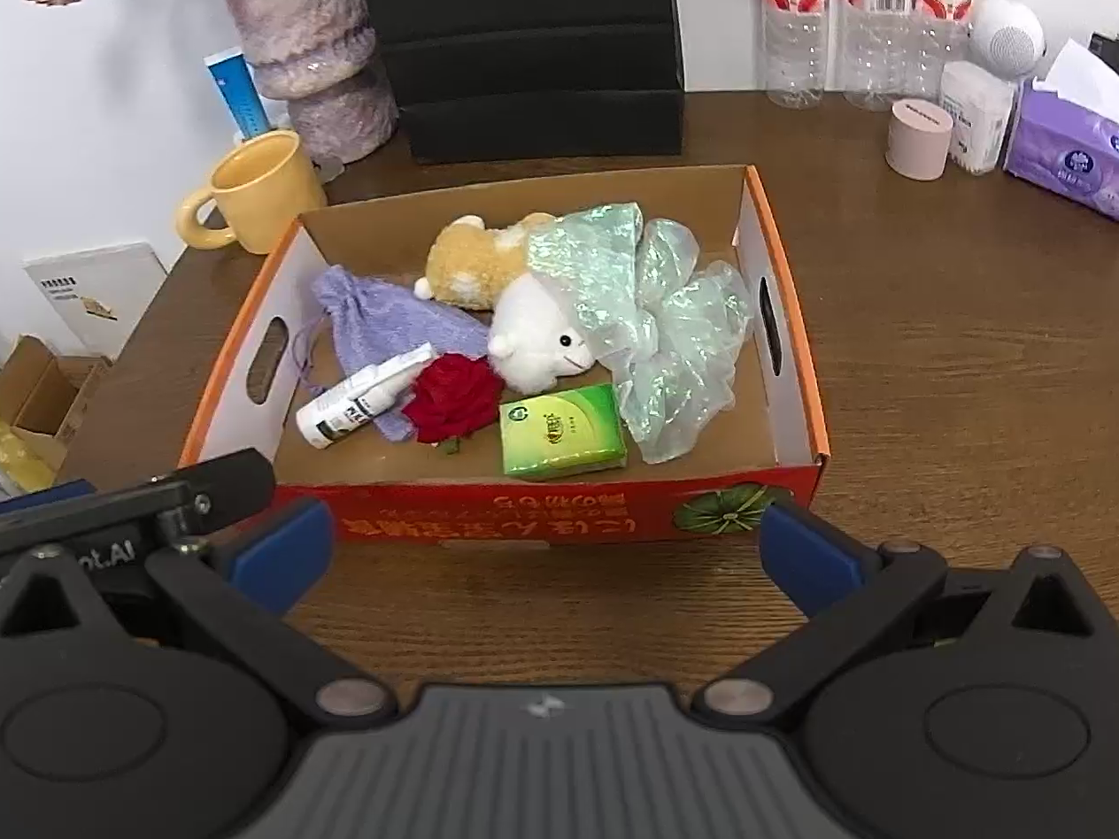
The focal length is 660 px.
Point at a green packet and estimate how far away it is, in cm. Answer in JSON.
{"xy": [555, 434], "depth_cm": 35.5}
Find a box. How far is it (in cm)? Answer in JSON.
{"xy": [767, 446], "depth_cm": 34.9}
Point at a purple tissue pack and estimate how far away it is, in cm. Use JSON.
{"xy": [1067, 150], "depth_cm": 41.0}
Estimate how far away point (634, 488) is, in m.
0.28
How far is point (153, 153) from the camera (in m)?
0.79
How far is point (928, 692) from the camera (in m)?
0.05
